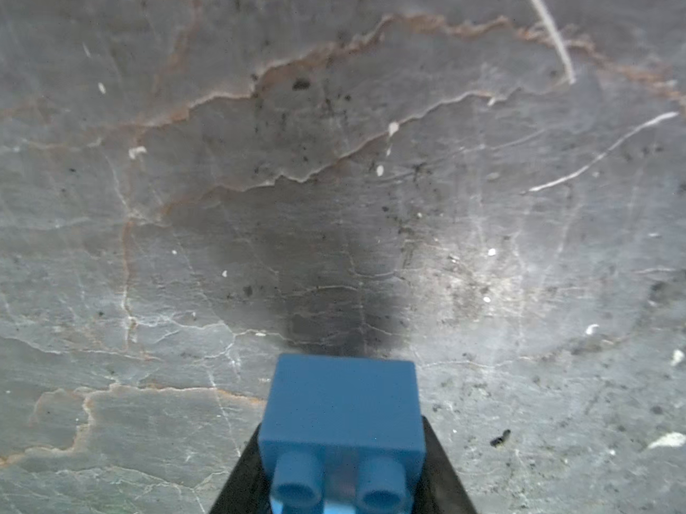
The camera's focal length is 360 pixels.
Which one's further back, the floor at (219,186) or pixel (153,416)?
pixel (153,416)
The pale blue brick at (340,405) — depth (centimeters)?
7.5 cm or so.
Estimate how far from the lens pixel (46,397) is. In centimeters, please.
13.2 cm from the camera.
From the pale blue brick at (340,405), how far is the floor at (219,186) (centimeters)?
The distance is about 5.8 cm.
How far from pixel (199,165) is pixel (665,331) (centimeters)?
I get 13.8 cm.
